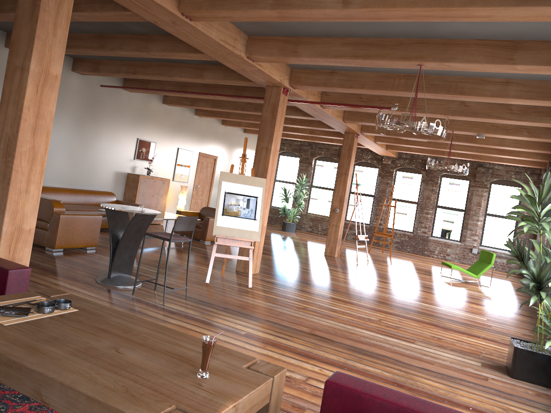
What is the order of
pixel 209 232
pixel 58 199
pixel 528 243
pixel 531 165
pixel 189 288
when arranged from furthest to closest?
1. pixel 528 243
2. pixel 531 165
3. pixel 209 232
4. pixel 58 199
5. pixel 189 288

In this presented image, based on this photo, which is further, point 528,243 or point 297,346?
point 528,243

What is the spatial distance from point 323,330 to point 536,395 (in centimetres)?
206

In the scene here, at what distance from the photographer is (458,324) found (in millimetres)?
6653

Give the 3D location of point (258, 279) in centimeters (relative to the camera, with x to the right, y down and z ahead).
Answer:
(-26, 148, 744)

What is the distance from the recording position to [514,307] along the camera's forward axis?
28.7 feet

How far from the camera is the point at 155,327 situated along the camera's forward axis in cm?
277

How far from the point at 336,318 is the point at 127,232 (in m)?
2.72

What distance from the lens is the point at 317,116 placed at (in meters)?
10.1

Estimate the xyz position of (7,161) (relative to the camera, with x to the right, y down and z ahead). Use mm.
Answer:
(-2108, -180, 3754)

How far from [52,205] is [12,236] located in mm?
3421

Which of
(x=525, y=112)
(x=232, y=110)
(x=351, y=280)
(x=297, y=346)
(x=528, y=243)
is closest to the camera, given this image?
(x=297, y=346)

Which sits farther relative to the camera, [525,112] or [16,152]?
[525,112]

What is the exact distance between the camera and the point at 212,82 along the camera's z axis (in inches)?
335

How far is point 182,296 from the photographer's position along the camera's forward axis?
567 centimetres

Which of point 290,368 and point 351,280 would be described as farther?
point 351,280

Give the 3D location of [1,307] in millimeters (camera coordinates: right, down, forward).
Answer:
(-1497, 671, 2602)

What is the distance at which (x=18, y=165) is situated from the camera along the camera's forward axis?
375 centimetres

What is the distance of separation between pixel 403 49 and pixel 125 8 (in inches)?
125

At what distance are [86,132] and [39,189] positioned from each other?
6869 millimetres

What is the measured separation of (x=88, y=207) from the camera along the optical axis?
976cm

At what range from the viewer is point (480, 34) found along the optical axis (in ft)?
16.3

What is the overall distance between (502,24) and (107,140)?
8769 mm
